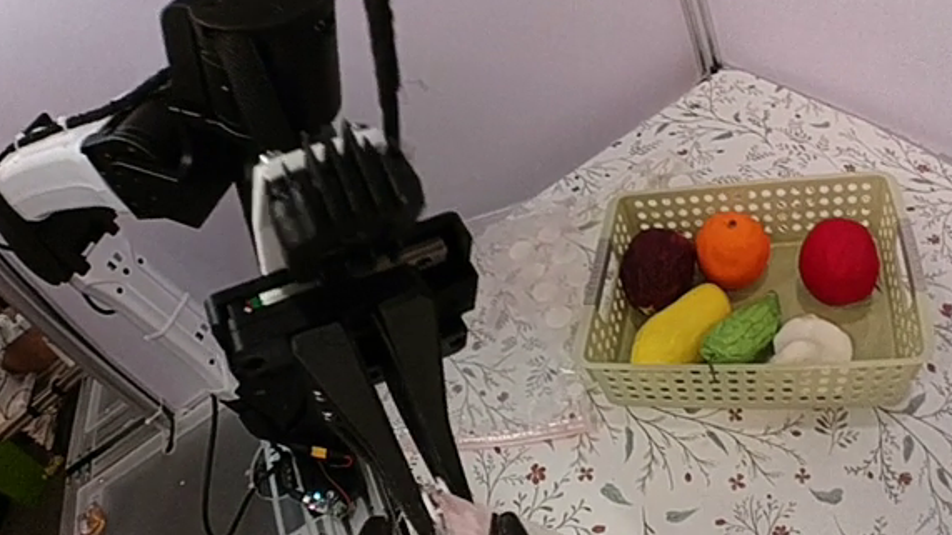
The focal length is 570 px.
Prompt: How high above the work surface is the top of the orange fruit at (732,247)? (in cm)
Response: 7.4 centimetres.

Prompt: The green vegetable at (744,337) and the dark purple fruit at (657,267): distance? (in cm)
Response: 12.1 centimetres.

